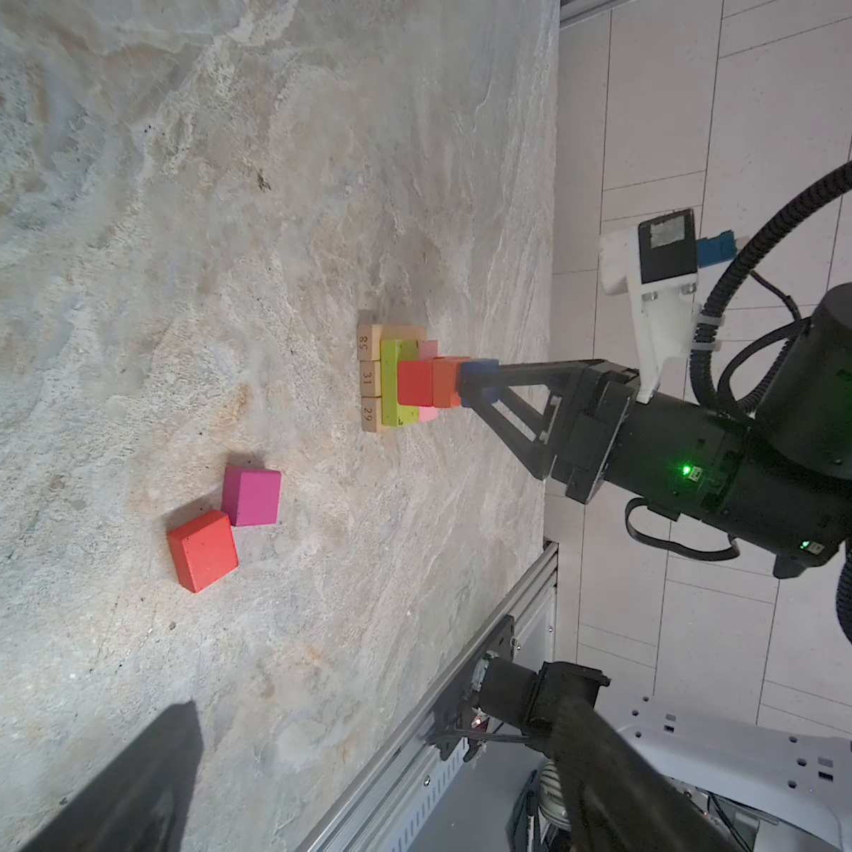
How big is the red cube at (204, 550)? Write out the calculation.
True size ≈ 3.4 cm
Edges: (190, 522), (219, 579)
Apparent size = √((219 − 190)² + (579 − 522)²) = 64 px
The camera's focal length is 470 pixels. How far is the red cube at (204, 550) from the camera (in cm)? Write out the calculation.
Distance = focal length × true size ÷ apparent size = 470 × 3.4 ÷ 64 = 25.0 cm
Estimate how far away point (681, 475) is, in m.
0.257
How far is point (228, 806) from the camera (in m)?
0.303
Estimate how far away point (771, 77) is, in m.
0.553
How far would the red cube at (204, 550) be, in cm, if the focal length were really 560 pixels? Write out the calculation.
Distance = focal length × true size ÷ apparent size = 560 × 3.4 ÷ 64 = 29.8 cm
